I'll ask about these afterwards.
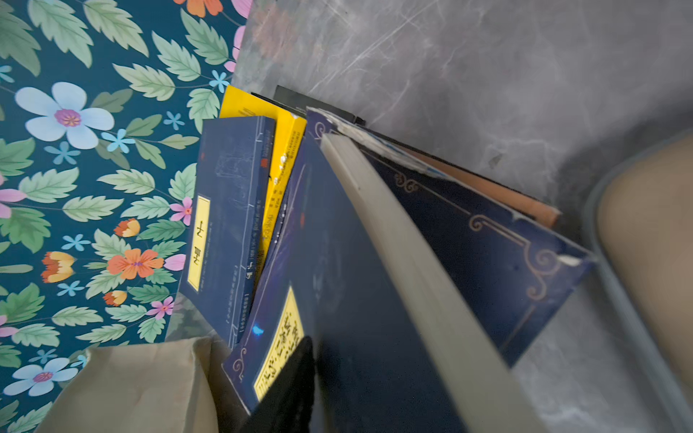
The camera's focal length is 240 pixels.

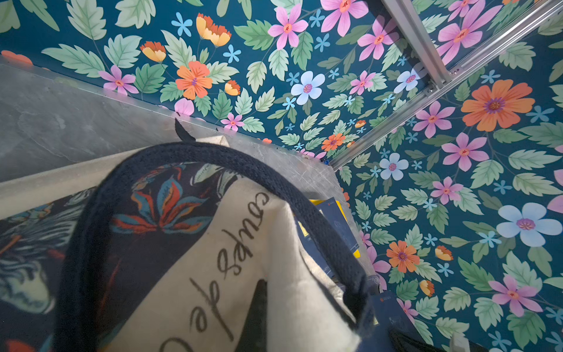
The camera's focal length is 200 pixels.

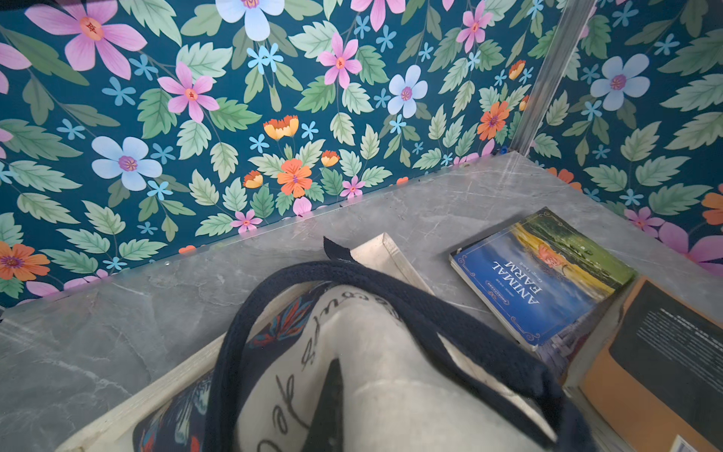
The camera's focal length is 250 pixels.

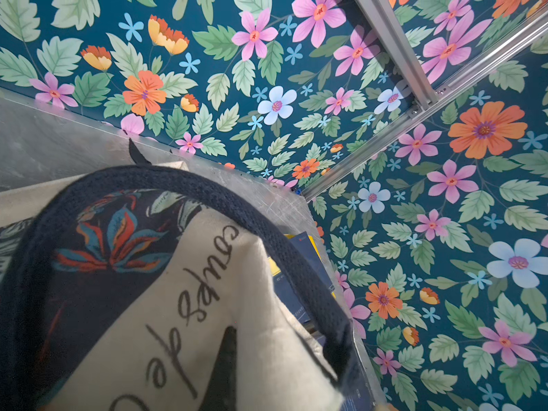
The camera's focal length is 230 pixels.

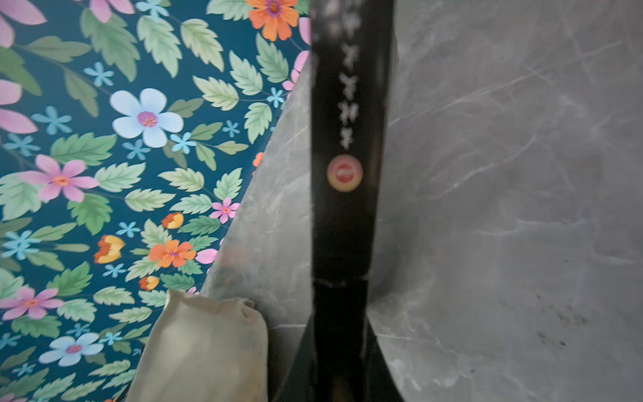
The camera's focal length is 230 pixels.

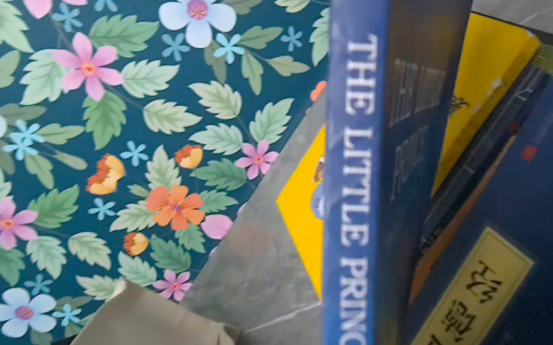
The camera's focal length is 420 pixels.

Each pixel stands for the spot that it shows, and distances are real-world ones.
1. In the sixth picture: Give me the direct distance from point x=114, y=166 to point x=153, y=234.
11.5 centimeters
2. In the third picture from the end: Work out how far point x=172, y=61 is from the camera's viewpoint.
35.9 centimeters
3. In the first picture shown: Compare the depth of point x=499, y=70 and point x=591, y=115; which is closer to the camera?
point x=591, y=115
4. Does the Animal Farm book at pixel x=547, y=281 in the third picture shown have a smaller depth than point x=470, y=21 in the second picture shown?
yes
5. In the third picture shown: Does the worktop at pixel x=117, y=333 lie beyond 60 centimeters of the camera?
no
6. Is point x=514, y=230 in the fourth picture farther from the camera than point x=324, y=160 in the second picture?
no
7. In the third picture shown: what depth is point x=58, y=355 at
38.6 centimeters
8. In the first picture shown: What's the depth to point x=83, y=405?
26.8 centimeters
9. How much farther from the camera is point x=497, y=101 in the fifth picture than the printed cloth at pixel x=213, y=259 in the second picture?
6.8 centimeters
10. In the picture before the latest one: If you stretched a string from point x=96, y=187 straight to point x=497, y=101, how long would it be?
54.0 centimeters
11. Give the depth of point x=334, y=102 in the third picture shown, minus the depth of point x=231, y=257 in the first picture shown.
24.1 centimeters
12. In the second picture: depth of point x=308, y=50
41.2 centimeters
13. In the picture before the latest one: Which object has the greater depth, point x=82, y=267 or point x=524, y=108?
point x=82, y=267
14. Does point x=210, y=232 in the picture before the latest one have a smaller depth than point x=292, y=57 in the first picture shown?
no
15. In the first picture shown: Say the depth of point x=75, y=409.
26.3 centimeters
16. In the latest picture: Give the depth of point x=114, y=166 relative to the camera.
59.9 centimeters
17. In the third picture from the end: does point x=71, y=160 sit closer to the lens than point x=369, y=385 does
yes
